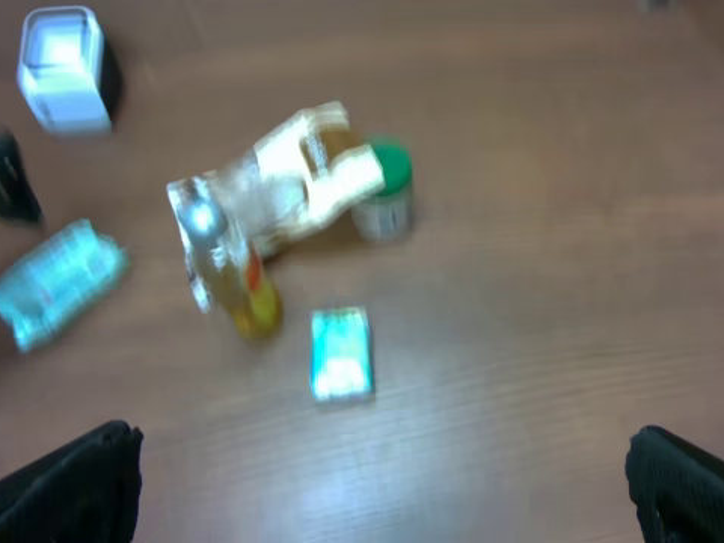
Does the green-lidded jar at column 385, row 211 appear on the right-hand side relative to the gripper? (yes/no)
Answer:
No.
Am I, at my fingertips, closer than 200 millimetres to the bottle at column 223, row 258? (yes/no)
Answer:
No.
Along the direction of approach, how far does the green-lidded jar at column 385, row 211 lie ahead of the tips (mm)?
Answer:
388
